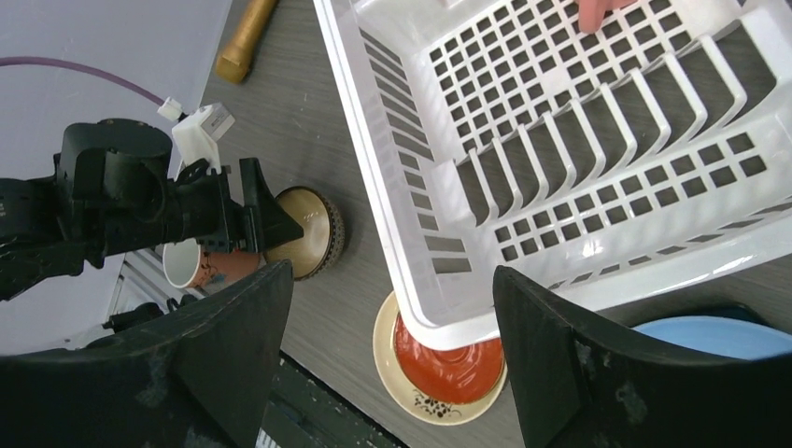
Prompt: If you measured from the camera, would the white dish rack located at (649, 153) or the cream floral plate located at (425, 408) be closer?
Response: The white dish rack.

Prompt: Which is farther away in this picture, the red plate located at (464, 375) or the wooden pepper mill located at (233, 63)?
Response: The wooden pepper mill.

